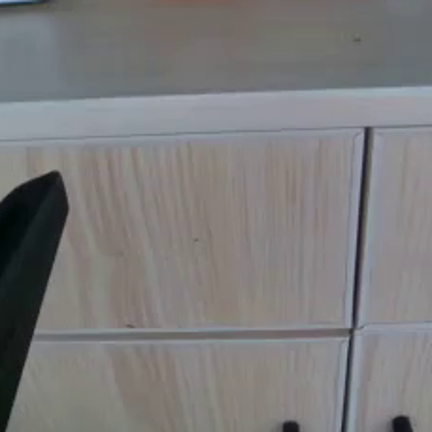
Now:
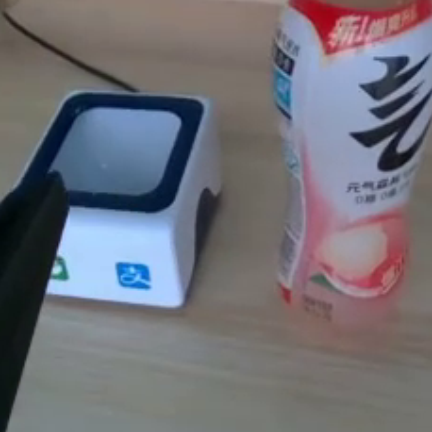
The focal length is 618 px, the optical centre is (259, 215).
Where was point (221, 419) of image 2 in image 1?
[91, 46]
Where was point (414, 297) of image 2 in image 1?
out of view
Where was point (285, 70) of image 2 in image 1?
out of view
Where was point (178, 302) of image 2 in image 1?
out of view
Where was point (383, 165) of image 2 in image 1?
out of view
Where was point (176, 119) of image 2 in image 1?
out of view
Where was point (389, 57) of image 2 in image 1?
out of view
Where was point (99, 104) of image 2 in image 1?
out of view
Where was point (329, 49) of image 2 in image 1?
out of view
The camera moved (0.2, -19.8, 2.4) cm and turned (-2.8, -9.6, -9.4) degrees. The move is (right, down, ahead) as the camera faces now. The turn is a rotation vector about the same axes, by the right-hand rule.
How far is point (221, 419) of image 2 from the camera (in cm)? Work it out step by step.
Match in image 1: (91, 46)
Lens distortion: small
Without the rotation = (91, 46) rotated by (2.8, 9.6, 9.4) degrees = (228, 2)
Disparity in y = 2 − 419 = -417 px
Pixels from centre = 2 − 215 = -213 px
Depth = (focal length × move down − pixels from centre × move ahead) / disparity = (618 × (-19.8) − (-213) × 2.4) / (-417) = (-12236.4 − (-511.2)) / (-417) = -11725.2 / (-417) = 28.1 cm
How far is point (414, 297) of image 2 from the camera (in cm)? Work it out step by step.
Match in image 1: out of view, so can't triangulate
Depth by eye ≈ 32.9 cm
